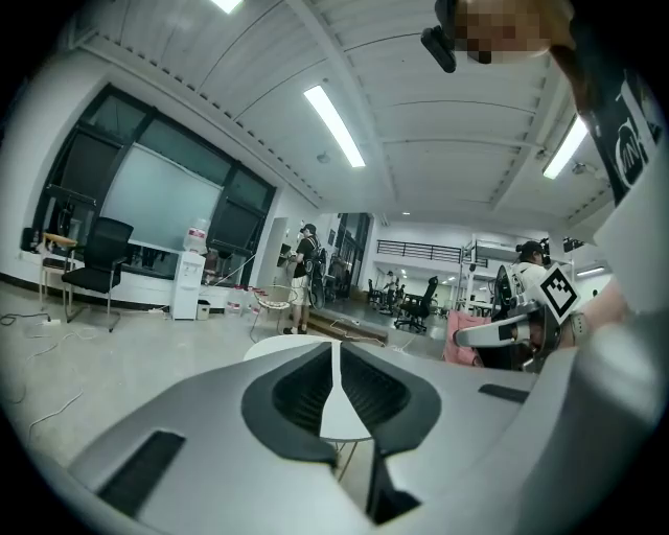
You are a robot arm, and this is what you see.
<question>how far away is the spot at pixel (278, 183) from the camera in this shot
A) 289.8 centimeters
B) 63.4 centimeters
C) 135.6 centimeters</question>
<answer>A)</answer>
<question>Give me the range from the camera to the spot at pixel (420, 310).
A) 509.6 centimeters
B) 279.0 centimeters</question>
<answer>B)</answer>
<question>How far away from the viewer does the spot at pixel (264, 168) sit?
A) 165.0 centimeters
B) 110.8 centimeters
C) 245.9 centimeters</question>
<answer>C)</answer>
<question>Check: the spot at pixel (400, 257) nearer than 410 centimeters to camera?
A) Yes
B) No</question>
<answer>B)</answer>
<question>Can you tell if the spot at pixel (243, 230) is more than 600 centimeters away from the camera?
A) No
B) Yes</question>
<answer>A)</answer>
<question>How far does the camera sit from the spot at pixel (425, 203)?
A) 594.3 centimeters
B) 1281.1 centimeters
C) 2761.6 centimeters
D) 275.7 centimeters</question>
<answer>D)</answer>
